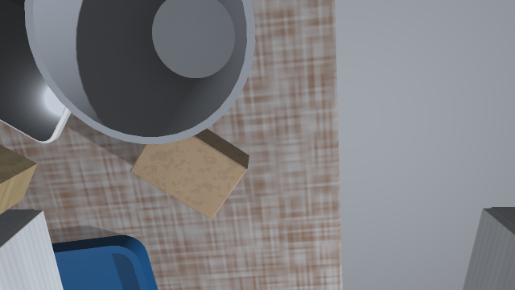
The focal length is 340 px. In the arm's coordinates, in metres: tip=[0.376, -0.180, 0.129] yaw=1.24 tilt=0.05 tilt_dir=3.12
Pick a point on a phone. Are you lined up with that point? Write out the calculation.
Phone: pixel (25, 81)
Where the gripper would land: (264, 113)
Gap right in the picture ≈ -0.152 m
Gap up in the picture ≈ 0.024 m
Picture right, in the arm's axes = (cos(yaw), sin(yaw)) = (cos(1.24), sin(1.24)) = (0.325, 0.946)
Picture up, in the arm's axes = (-sin(yaw), cos(yaw)) = (-0.946, 0.325)
Move = gap right × picture right + gap up × picture up = -0.152 × (0.325, 0.946) + 0.024 × (-0.946, 0.325) = (-0.072, -0.136) m
New position = tip + move = (0.376, -0.180) + (-0.072, -0.136) = (0.304, -0.316) m
Length of the move = √((-0.072)² + (-0.136)²) = 0.154 m
Lined up (within 0.02 m)? 0.154 ≥ 0.02, so no
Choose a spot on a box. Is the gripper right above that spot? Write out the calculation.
Box: pixel (194, 170)
Where the gripper would land: (264, 113)
Gap right in the picture ≈ -0.044 m
Gap up in the picture ≈ -0.030 m
Picture right, in the arm's axes = (cos(yaw), sin(yaw)) = (cos(1.24), sin(1.24)) = (0.325, 0.946)
Picture up, in the arm's axes = (-sin(yaw), cos(yaw)) = (-0.946, 0.325)
Move = gap right × picture right + gap up × picture up = -0.044 × (0.325, 0.946) + (-0.030) × (-0.946, 0.325) = (0.014, -0.051) m
New position = tip + move = (0.376, -0.180) + (0.014, -0.051) = (0.390, -0.231) m
Length of the move = √(0.014² + (-0.051)²) = 0.053 m
Lined up (within 0.02 m)? 0.053 ≥ 0.02, so no
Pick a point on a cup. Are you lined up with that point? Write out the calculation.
Cup: pixel (143, 62)
Where the gripper would land: (264, 113)
Gap right in the picture ≈ -0.068 m
Gap up in the picture ≈ 0.036 m
Picture right, in the arm's axes = (cos(yaw), sin(yaw)) = (cos(1.24), sin(1.24)) = (0.325, 0.946)
Picture up, in the arm's axes = (-sin(yaw), cos(yaw)) = (-0.946, 0.325)
Move = gap right × picture right + gap up × picture up = -0.068 × (0.325, 0.946) + 0.036 × (-0.946, 0.325) = (-0.056, -0.053) m
New position = tip + move = (0.376, -0.180) + (-0.056, -0.053) = (0.320, -0.233) m
Length of the move = √((-0.056)² + (-0.053)²) = 0.077 m
Lined up (within 0.02 m)? 0.077 ≥ 0.02, so no
